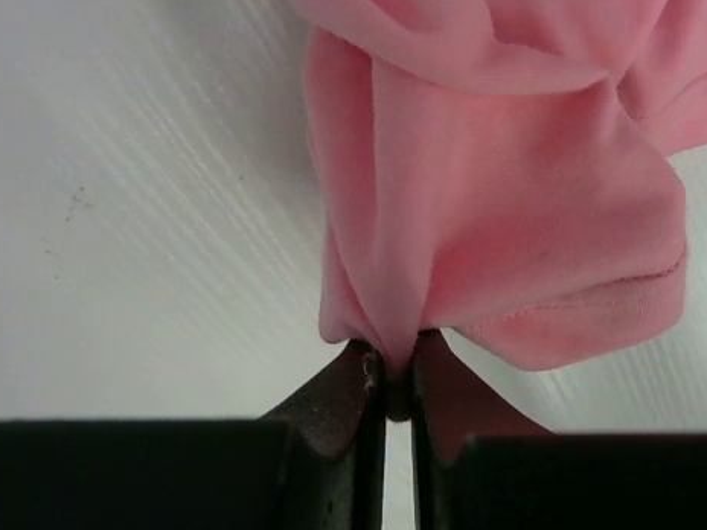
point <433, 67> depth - 0.118 m
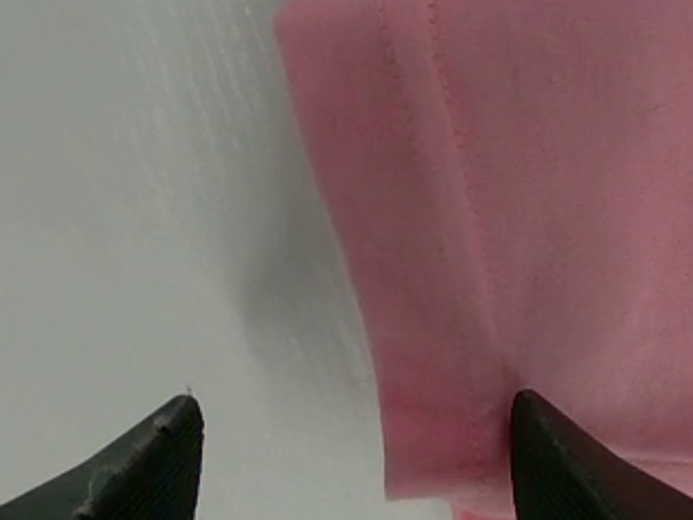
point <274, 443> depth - 0.180 m
